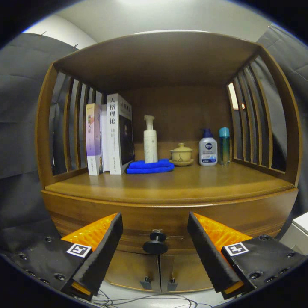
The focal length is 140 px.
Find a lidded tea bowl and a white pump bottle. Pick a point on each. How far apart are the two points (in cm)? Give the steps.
Lidded tea bowl: at (181, 154), depth ≈ 44.4 cm
White pump bottle: at (150, 141), depth ≈ 43.9 cm
Gap in the image plane ≈ 11.1 cm
Depth gap = 44.4 − 43.9 = 0.5 cm
Distance = √(gap in the image plane² + depth gap²) = √(11.1² + 0.5²) = 11.1 cm
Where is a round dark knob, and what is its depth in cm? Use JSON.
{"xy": [154, 245], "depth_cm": 15.7}
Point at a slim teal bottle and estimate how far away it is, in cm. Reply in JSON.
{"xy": [224, 145], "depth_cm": 42.3}
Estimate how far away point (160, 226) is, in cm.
19.3
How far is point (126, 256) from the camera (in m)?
0.207
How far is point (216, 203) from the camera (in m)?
0.186
